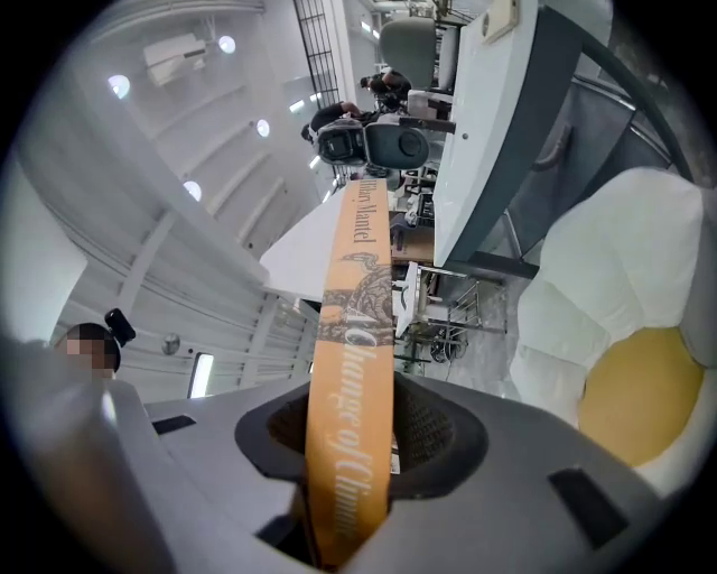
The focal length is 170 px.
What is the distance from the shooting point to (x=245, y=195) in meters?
4.863

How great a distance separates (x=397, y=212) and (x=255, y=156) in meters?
6.071

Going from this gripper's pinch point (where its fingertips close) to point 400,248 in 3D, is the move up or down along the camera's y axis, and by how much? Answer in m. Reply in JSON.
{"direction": "up", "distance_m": 0.623}

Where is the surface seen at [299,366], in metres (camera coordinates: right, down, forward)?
(-1.681, 1.993, 4.067)

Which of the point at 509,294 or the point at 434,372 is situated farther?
the point at 434,372

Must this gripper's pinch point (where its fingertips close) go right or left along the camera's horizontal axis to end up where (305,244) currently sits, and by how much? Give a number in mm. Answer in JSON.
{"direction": "left", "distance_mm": 1217}

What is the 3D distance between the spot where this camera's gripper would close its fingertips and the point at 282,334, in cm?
369.8

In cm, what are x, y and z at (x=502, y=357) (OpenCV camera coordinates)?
(110.3, 53.0, 106.3)

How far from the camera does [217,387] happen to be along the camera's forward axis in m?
1.711

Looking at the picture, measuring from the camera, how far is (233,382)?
2016mm

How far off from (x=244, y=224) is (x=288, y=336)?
4611mm

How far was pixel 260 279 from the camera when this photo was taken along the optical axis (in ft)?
6.898

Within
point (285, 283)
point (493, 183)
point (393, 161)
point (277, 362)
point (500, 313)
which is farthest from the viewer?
point (277, 362)

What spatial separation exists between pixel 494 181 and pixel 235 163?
704.7 cm

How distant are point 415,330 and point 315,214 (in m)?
3.553

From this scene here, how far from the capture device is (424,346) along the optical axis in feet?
11.352

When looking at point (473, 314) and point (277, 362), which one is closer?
point (473, 314)

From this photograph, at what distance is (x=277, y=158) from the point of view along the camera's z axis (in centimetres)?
541.5

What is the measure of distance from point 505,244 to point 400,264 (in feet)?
4.667

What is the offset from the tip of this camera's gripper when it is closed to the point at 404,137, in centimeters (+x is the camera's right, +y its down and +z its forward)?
(26.9, -102.3, 72.7)

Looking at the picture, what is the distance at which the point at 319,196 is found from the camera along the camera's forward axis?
7954 millimetres

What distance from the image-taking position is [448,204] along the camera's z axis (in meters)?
0.524

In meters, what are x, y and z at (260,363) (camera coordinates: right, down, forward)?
(-1.716, 1.223, 2.422)

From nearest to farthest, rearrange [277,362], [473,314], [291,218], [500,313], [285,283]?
[500,313] < [473,314] < [285,283] < [277,362] < [291,218]

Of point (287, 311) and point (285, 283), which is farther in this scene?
point (287, 311)

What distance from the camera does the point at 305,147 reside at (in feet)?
16.741

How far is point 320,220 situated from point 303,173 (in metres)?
4.557
